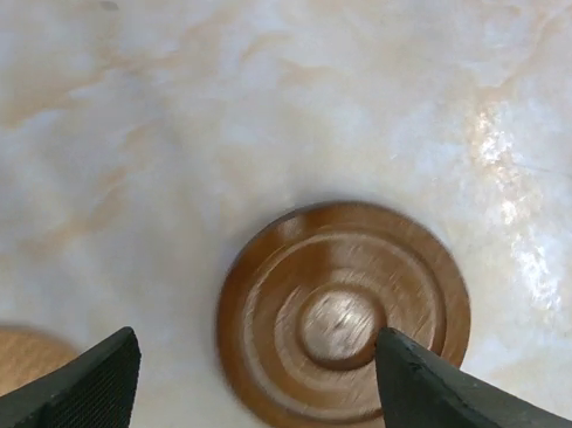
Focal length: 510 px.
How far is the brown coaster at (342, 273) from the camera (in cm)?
22.3
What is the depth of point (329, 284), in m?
0.22
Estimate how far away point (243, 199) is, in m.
0.21
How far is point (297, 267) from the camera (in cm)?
21.4
